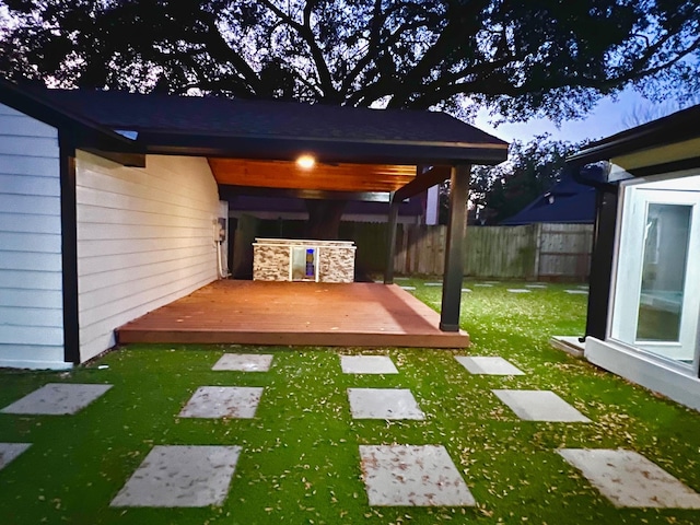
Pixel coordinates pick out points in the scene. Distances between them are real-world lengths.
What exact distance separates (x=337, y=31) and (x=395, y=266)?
636 cm

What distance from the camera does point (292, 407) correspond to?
2.79 metres

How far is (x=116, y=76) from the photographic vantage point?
10.0 metres

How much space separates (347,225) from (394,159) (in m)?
7.60

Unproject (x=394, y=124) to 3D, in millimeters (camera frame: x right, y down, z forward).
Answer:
(537, -1677, 4820)

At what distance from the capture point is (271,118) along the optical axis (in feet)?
15.2

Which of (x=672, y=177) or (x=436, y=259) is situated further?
(x=436, y=259)

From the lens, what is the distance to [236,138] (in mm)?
3840

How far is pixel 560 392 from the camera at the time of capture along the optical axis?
3287 mm

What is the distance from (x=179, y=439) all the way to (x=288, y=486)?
799mm

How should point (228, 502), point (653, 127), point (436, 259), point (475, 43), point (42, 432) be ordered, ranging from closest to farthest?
point (228, 502) → point (42, 432) → point (653, 127) → point (475, 43) → point (436, 259)

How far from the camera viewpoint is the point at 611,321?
4000mm

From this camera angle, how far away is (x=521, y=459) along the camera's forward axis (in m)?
2.21

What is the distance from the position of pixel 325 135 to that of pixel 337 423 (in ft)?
8.82

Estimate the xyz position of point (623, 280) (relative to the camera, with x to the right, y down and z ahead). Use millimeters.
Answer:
(2753, 181, 3996)

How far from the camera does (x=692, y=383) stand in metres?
3.01

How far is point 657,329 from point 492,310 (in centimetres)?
288

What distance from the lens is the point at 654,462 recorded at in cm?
223

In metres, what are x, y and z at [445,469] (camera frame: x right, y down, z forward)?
(0.50, 1.09, 2.08)

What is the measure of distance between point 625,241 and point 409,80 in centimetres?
753

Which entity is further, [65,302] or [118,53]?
[118,53]

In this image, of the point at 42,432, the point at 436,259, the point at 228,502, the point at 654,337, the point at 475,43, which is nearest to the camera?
the point at 228,502

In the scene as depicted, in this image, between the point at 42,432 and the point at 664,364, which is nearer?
the point at 42,432
